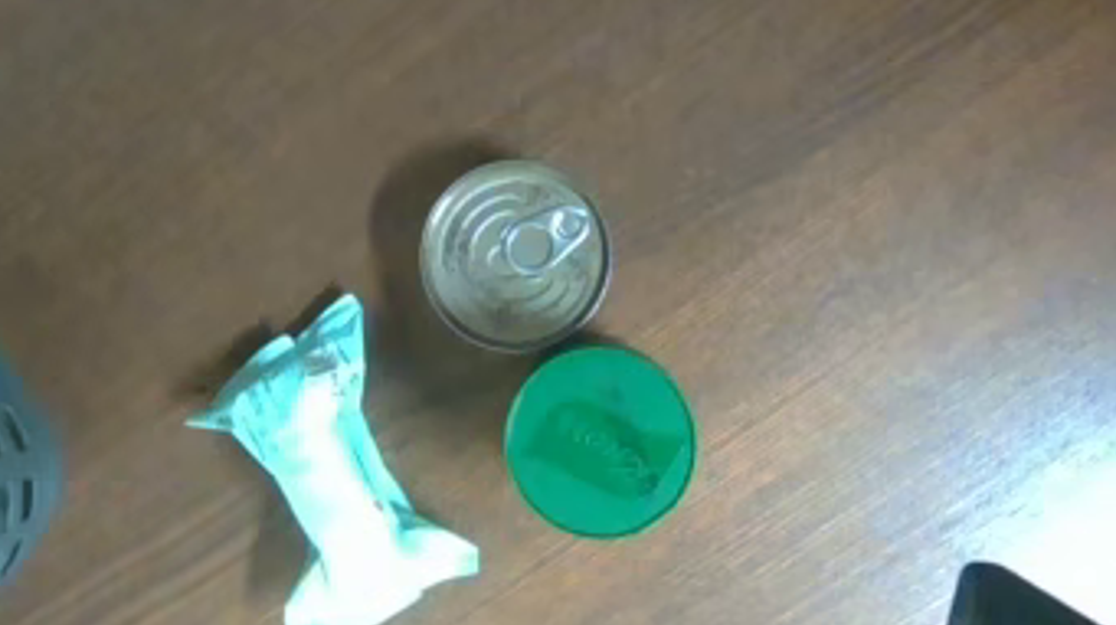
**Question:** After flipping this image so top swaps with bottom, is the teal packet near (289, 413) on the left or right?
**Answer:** left

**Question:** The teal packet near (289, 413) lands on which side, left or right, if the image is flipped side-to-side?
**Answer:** right

